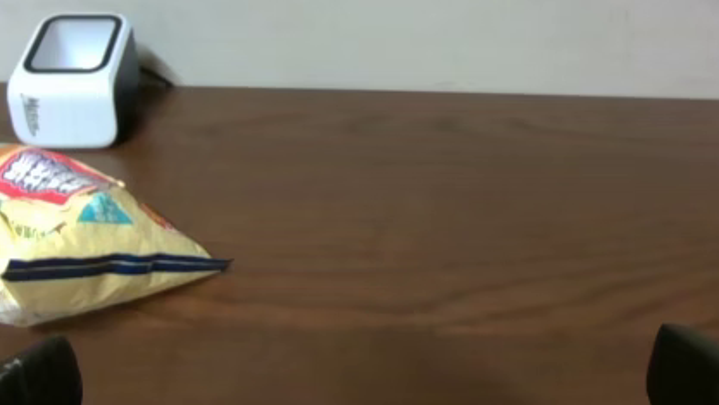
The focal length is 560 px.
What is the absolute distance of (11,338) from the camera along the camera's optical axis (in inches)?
12.33

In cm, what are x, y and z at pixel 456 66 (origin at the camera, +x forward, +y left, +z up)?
(59.5, -10.3, 14.6)

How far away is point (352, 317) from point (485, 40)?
368 mm

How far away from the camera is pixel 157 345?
1.023 feet

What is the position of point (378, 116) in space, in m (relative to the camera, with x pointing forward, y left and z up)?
(0.557, -0.019, 0.086)

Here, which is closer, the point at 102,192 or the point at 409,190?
the point at 102,192

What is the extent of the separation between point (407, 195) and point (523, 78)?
0.248 metres

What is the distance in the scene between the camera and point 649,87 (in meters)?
0.607

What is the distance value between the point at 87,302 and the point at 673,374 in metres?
0.297

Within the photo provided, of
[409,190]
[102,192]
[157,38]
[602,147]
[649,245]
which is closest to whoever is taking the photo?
[102,192]

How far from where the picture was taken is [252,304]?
340mm

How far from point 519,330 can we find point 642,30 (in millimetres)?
404

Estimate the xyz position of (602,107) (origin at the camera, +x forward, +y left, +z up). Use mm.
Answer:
(588, -257, 100)

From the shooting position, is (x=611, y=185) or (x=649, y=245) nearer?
(x=649, y=245)

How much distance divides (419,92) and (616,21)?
0.213 m

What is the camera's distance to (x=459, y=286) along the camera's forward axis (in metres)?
0.355

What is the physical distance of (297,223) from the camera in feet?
1.338

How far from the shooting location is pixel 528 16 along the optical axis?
565mm

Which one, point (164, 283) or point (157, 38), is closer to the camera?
point (164, 283)

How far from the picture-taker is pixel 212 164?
18.64 inches

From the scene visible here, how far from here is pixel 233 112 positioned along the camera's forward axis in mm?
559

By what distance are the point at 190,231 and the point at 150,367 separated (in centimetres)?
12.0

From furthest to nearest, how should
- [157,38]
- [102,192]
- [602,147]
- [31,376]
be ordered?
[157,38] → [602,147] → [102,192] → [31,376]
